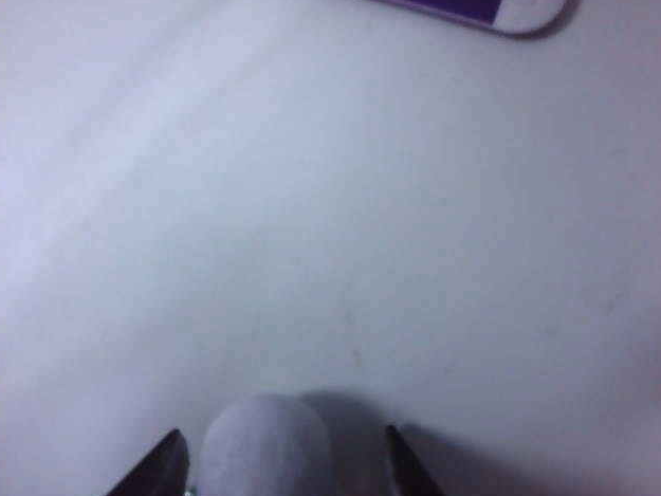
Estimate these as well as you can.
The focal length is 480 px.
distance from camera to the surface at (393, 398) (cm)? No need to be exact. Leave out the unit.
10

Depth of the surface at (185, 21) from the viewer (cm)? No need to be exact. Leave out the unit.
12

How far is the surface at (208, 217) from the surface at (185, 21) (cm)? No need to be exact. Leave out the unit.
5

